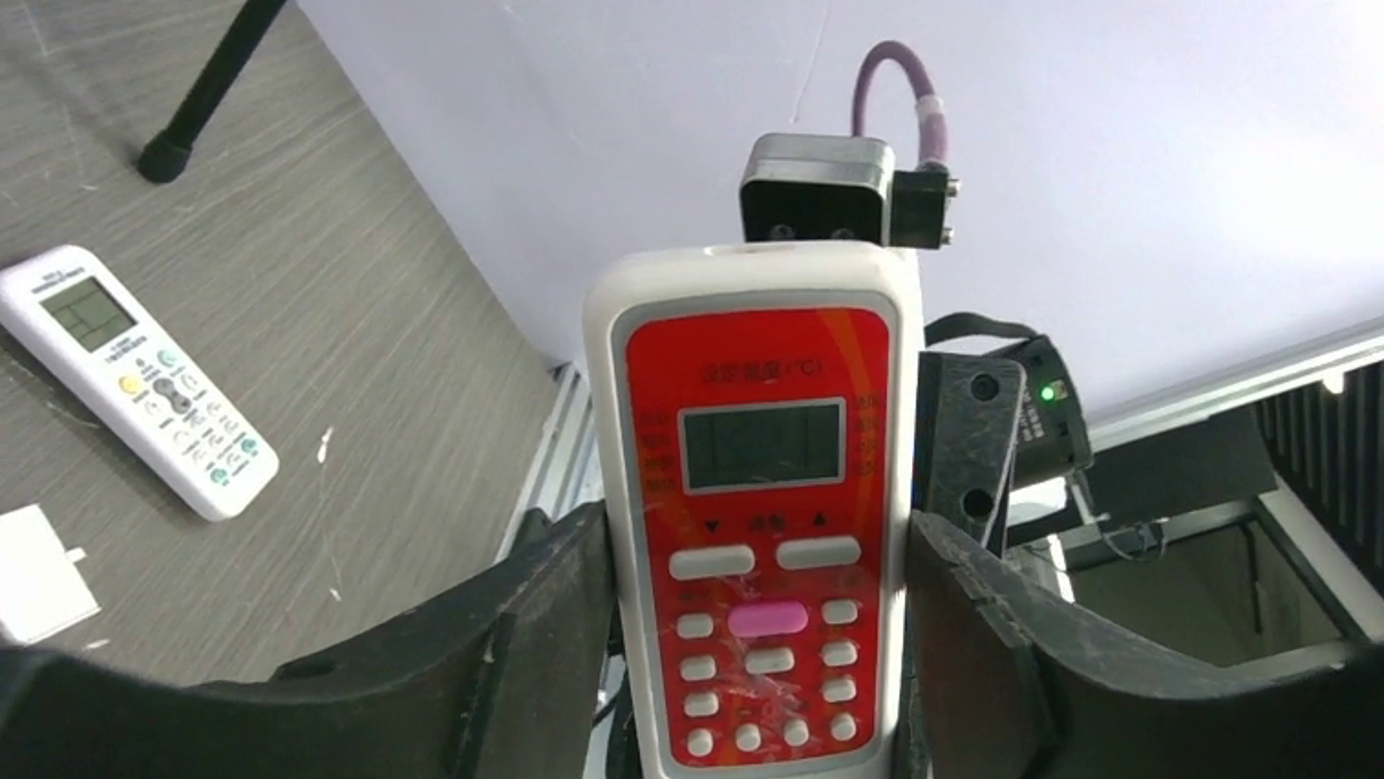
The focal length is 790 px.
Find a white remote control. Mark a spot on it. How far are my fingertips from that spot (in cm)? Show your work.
Where the fingertips would meet: pixel (752, 518), depth ≈ 14.9 cm
White remote control: pixel (66, 309), depth ≈ 32.9 cm
Ahead = object depth - fingertip depth = 32.9 - 14.9 = 18.0 cm
Right of the fingertips ≈ -29.3 cm
Down from the fingertips ≈ -6.5 cm
Total distance = √(ahead² + right² + down²) = √(18.0² + (-29.3)² + (-6.5)²) = 35.0 cm
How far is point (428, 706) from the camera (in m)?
0.07
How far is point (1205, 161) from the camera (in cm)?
70.6
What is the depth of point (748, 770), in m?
0.15
